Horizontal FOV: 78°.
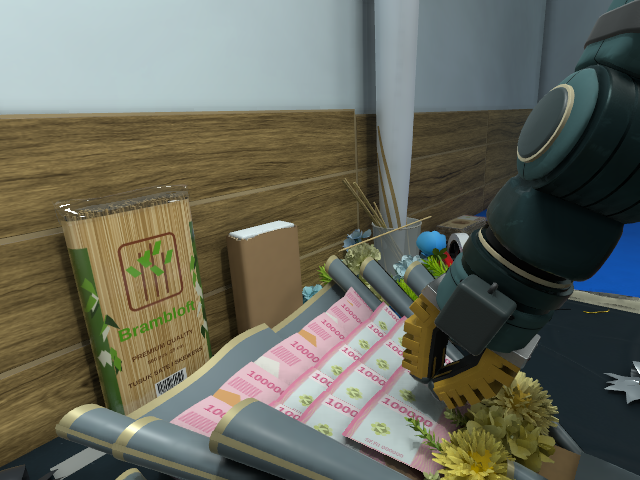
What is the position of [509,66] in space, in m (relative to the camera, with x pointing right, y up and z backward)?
(0.651, 0.596, -1.368)

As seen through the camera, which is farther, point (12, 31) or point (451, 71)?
point (451, 71)

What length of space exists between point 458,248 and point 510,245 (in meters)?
0.523

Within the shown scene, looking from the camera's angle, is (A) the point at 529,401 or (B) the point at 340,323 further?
(B) the point at 340,323

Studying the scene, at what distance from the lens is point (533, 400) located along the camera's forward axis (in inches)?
12.54

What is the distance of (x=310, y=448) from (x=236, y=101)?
18.52 inches

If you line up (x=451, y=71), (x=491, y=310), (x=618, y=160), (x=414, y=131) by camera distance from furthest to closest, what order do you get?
1. (x=451, y=71)
2. (x=414, y=131)
3. (x=491, y=310)
4. (x=618, y=160)

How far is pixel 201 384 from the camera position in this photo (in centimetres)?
39.1

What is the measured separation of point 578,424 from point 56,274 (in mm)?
567

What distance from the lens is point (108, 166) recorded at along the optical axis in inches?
17.58

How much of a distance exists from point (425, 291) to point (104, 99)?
0.399 metres

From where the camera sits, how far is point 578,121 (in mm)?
192

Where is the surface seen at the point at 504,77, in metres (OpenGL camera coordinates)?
(0.624, 0.550, -1.348)

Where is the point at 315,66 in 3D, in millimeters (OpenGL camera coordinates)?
(-8, 295, -676)

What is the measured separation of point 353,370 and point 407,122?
1.729 ft

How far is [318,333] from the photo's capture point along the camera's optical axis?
43.4 centimetres

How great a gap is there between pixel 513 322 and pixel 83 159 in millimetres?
436

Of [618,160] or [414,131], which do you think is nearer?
[618,160]

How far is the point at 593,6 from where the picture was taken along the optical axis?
58.26 inches

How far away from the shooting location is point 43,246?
41.1 centimetres

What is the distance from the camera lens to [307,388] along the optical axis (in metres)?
0.342

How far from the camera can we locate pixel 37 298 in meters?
0.413

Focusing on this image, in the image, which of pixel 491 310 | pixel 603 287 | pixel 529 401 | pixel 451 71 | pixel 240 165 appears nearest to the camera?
pixel 491 310
